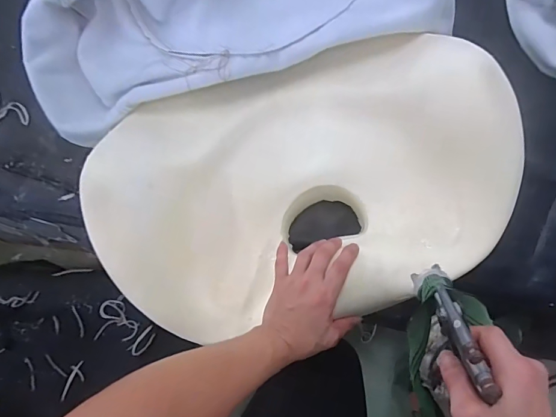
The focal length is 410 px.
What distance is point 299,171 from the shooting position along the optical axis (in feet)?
1.96

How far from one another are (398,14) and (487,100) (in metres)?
0.18

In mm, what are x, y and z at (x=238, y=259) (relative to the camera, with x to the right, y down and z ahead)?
(-54, 74, 600)

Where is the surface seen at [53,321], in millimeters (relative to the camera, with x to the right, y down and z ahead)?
(-487, 252, 955)

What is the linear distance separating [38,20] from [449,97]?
559 mm

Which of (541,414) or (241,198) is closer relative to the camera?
(541,414)

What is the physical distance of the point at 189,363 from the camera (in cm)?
37.3

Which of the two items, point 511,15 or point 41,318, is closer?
point 511,15

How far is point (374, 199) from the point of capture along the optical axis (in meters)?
0.58

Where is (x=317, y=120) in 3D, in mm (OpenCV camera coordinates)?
(59, -123, 588)

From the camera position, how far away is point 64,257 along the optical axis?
3.470 feet

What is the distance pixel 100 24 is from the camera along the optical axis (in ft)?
2.14

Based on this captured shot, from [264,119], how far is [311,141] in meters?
0.07

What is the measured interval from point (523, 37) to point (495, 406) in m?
0.67

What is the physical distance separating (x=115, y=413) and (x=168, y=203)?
1.028ft

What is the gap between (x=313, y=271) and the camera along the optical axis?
507mm

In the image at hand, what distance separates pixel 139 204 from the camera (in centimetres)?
54.6

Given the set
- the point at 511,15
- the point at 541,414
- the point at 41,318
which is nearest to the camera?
the point at 541,414

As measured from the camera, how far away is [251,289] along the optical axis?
598mm

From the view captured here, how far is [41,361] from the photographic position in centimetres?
92.7

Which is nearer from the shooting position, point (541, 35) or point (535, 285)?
point (535, 285)

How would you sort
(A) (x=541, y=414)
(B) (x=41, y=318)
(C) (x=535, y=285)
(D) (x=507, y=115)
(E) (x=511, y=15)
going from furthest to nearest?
(B) (x=41, y=318) > (E) (x=511, y=15) > (C) (x=535, y=285) > (D) (x=507, y=115) > (A) (x=541, y=414)

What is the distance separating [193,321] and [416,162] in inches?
15.03
